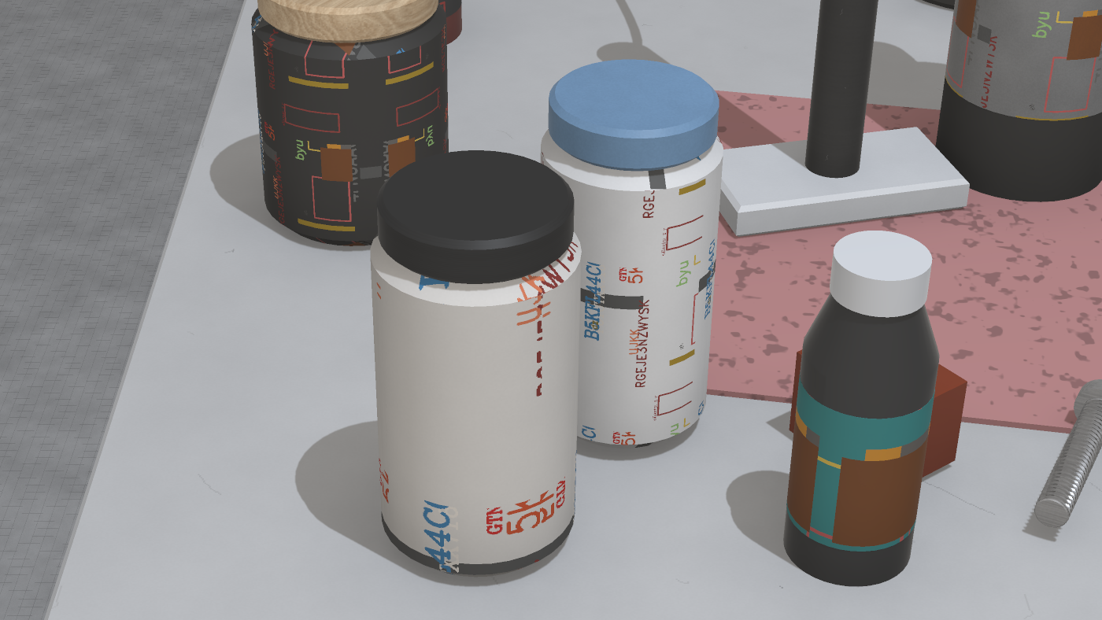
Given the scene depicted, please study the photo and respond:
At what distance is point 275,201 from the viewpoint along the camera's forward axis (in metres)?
0.815

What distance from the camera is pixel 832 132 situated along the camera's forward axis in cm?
82.3

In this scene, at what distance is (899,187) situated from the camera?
82.9 cm

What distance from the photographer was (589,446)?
0.699m

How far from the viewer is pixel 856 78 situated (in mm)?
810

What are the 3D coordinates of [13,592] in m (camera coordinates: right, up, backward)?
(-0.481, -0.253, -1.733)

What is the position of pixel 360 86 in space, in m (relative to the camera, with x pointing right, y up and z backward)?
(-0.076, 0.089, -0.769)

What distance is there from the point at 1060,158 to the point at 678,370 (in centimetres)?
25.6

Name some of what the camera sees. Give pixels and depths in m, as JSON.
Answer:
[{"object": "bottle", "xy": [863, 414], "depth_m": 0.599}, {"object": "bolt", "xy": [1074, 459], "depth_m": 0.668}]

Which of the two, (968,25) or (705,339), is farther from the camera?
(968,25)

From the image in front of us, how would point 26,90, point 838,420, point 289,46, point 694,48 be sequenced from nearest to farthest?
point 838,420, point 289,46, point 694,48, point 26,90

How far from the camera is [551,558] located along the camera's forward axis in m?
0.646

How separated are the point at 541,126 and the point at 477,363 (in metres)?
0.342

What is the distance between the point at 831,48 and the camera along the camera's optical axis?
0.804 m

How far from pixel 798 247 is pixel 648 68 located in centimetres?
17.8

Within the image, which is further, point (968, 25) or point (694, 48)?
point (694, 48)

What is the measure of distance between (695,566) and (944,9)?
0.486 m

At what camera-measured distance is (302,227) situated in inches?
31.86
